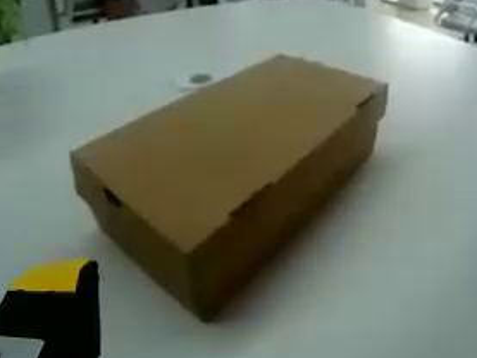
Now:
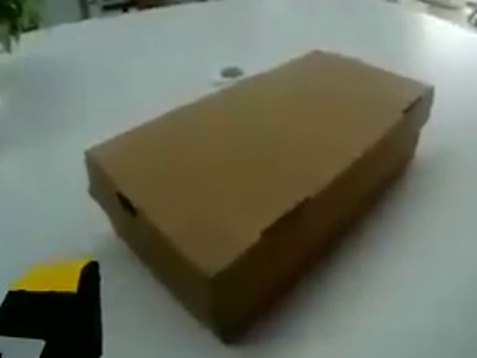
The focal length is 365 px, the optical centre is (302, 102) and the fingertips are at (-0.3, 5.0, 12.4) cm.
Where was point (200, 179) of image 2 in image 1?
[175, 172]
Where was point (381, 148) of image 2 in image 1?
[337, 141]
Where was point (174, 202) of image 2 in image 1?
[153, 192]
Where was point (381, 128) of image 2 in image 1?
[336, 121]
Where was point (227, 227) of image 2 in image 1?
[200, 212]
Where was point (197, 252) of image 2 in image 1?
[174, 231]
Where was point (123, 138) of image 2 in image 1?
[104, 139]
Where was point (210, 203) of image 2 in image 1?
[185, 192]
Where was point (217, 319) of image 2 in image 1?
[196, 298]
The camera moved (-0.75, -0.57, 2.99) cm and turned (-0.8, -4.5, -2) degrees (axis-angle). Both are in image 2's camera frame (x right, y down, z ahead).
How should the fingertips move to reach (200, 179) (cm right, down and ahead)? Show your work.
In image 1: (175, 172)
Lens distortion: small
Without the rotation = (175, 172) rotated by (0.8, 4.5, 2) degrees = (204, 161)
Parallax in y = 161 - 179 = -18 px
Pixels from centre = 161 - 102 = 59 px
Depth = (focal length * move down - pixels from centre * move ahead) / parallax = (365 * (-0.57) - 59 * 2.99) / (-18) = (-208.05 - 176.41) / (-18) = -384.46 / (-18) = 21.4 cm
Right of the camera ≈ -6.2 cm
Down from the camera ≈ 4.7 cm
Offset = (right, down, depth) - fingertips = (-6.2, 4.7, 21.4) - (-0.3, 5.0, 12.4) = (-5.9, -0.3, 9.0) cm
Is that point where the fingertips would close? no
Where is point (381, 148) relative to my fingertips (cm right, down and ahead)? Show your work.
In image 1: (337, 141)
Lens distortion: too large to triangulate
Depth by eye ≈ 28.5 cm
Right of the camera ≈ 6.3 cm
Down from the camera ≈ 3.7 cm
Offset = (right, down, depth) - fingertips = (6.3, 3.7, 28.5) - (-0.3, 5.0, 12.4) = (6.6, -1.3, 16.1) cm
Is that point where the fingertips would close? no
